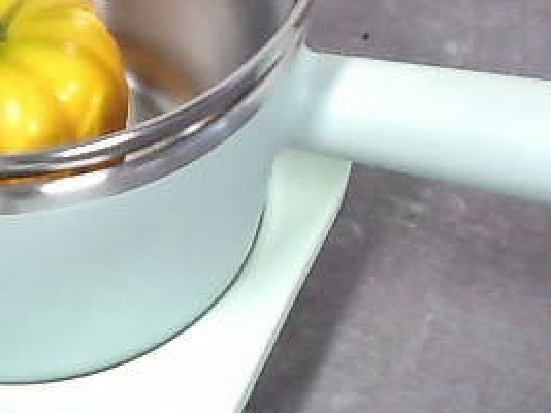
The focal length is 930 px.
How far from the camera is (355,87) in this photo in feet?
0.831

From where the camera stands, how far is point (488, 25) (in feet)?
1.505

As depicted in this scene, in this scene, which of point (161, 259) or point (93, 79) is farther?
point (93, 79)

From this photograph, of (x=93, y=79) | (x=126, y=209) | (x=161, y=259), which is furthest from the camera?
(x=93, y=79)

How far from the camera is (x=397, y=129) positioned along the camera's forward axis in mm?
254

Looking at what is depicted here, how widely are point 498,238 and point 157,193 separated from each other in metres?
0.207

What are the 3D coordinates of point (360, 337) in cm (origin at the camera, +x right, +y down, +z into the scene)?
(3.1, 4.8, 34.5)

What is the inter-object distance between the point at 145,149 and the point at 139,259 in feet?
0.124

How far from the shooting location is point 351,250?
369 millimetres

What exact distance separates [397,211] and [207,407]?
153 mm

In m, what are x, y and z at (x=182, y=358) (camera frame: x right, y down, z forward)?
(-0.026, 0.044, 0.266)

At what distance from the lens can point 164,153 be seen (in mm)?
201

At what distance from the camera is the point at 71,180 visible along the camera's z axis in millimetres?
193

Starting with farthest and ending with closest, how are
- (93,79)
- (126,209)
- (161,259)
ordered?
(93,79) > (161,259) > (126,209)

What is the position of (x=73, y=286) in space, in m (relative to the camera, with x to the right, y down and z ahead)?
(-0.049, 0.019, 0.222)

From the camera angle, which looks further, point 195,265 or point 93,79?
point 93,79

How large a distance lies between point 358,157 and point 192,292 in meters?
0.058

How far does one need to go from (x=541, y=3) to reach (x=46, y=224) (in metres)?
0.337

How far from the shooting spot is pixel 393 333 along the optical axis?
0.347 m

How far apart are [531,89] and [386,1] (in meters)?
0.217

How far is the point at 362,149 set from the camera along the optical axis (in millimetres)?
258

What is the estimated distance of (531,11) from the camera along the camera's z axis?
1.536ft

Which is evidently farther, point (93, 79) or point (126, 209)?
point (93, 79)
